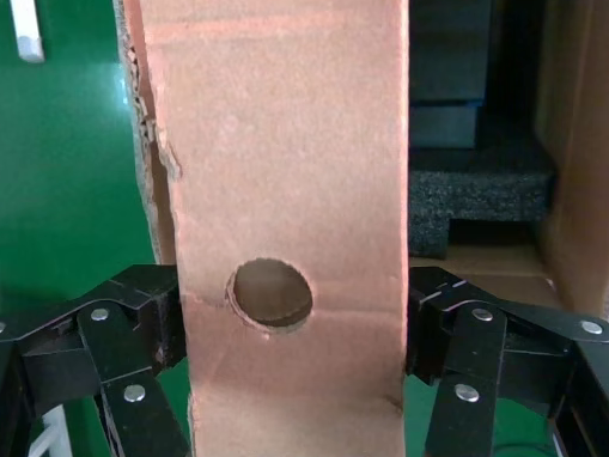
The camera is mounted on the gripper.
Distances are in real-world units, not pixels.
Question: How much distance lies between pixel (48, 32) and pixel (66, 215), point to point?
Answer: about 51.3cm

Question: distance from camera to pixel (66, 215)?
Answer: about 146.6cm

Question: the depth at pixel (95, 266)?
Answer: about 151.7cm

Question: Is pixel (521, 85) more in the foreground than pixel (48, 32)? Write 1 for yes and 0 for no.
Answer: 1

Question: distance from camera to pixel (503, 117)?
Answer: about 60.5cm

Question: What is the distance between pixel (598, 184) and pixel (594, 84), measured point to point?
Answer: about 7.2cm

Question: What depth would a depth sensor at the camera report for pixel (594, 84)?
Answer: about 37.9cm

